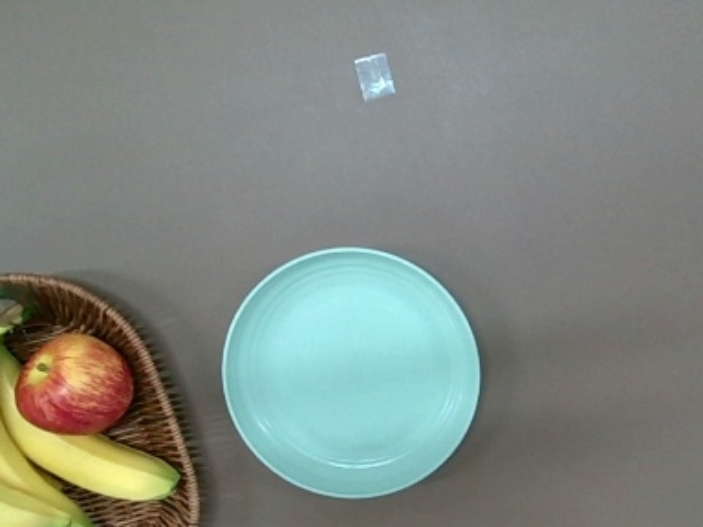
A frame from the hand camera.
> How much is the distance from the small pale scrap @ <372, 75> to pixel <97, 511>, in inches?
~16.4 in
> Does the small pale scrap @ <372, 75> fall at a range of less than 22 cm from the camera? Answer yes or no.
no
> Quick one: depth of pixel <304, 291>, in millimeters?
~558 mm
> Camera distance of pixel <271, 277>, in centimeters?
~54.3 cm
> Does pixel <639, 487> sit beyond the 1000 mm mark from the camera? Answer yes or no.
no
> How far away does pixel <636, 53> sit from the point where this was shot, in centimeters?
~52.1 cm
